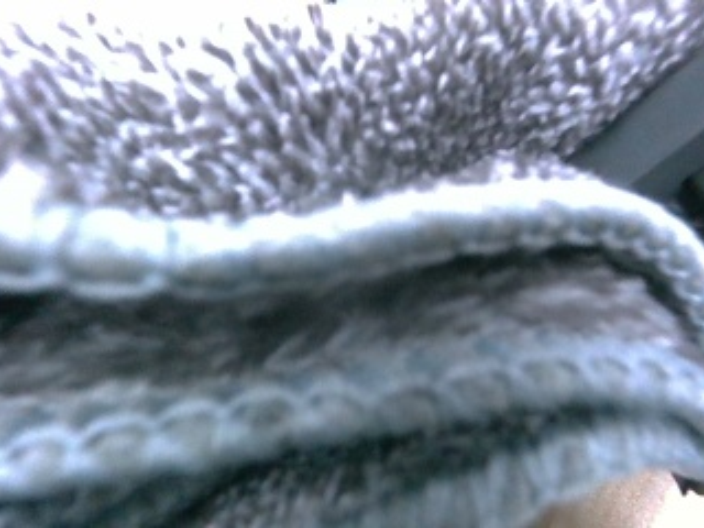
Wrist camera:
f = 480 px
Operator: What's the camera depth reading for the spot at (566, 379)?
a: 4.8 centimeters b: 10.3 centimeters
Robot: a
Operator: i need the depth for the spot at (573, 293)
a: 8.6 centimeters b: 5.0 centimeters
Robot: b
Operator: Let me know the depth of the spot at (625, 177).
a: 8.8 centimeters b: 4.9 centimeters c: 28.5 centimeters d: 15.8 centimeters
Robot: b
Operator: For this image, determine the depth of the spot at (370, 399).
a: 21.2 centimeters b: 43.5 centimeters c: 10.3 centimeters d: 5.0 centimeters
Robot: d
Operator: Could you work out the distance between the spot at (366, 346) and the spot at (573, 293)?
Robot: 2.3 centimeters
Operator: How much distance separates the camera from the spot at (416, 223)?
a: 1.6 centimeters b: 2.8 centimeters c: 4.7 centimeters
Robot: c
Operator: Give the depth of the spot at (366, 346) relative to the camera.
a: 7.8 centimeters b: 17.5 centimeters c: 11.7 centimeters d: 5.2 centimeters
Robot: d
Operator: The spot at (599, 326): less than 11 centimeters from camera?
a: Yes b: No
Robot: a
